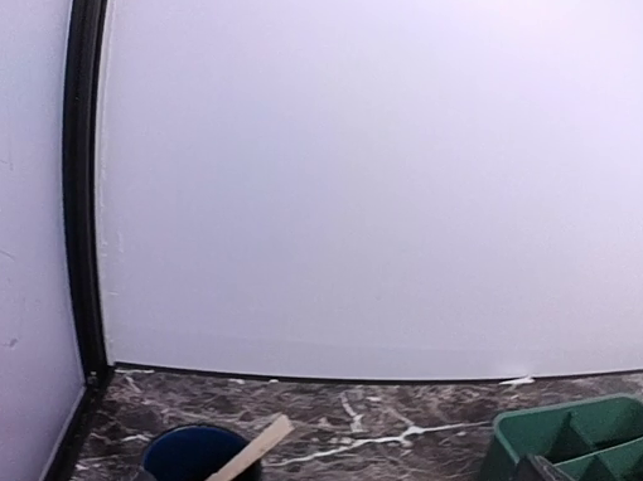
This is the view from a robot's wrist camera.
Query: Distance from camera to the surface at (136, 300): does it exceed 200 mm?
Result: yes
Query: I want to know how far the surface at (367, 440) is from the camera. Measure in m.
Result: 0.432 m
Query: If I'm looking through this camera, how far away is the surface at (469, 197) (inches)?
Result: 19.1 in
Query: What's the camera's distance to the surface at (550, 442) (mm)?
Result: 398 mm
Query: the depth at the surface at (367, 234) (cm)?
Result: 48.4 cm
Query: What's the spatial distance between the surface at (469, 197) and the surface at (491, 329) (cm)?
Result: 19.3 cm
